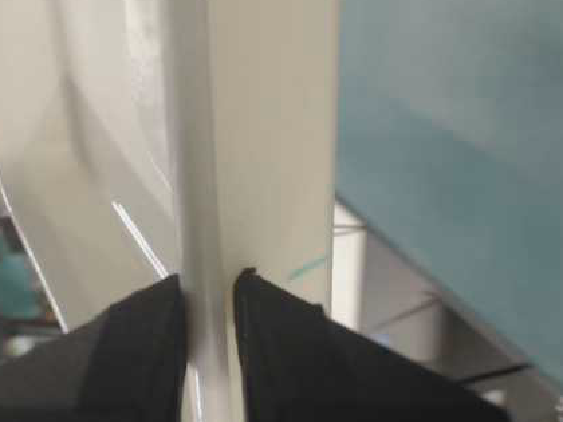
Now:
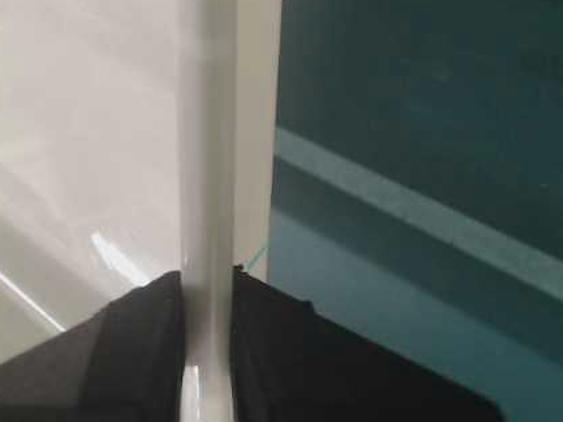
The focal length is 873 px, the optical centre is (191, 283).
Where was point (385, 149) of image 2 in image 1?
out of view
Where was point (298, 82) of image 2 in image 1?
out of view
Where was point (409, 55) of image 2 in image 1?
out of view
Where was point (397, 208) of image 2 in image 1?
out of view
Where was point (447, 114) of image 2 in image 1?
out of view
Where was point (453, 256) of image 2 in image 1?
out of view
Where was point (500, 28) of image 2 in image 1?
out of view
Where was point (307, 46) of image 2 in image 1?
out of view
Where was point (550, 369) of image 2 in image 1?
out of view
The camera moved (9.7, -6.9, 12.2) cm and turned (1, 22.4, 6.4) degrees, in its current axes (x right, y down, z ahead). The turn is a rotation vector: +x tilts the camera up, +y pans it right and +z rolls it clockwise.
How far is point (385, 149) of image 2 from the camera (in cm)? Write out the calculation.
Same point in image 1: out of view, so can't triangulate
Depth by eye ≈ 28.1 cm
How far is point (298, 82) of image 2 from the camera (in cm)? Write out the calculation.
Same point in image 1: out of view, so can't triangulate
Depth by eye ≈ 29.7 cm
